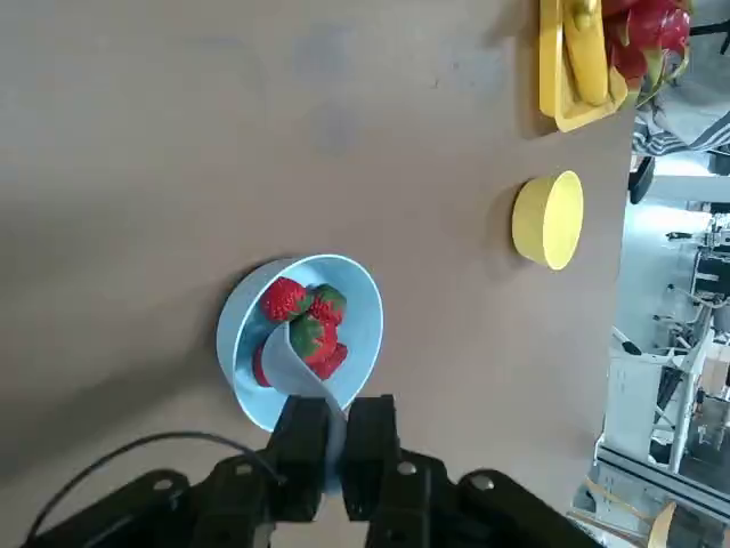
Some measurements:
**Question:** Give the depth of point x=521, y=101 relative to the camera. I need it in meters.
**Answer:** 0.500 m.

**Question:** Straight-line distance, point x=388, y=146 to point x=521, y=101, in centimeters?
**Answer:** Looks like 23.0 cm.

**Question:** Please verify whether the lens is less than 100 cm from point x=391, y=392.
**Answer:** Yes.

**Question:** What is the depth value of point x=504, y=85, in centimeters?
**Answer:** Roughly 46.9 cm from the viewpoint.

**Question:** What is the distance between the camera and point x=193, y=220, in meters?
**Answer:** The camera is 0.260 m from point x=193, y=220.

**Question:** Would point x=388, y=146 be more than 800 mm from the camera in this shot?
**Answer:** No.

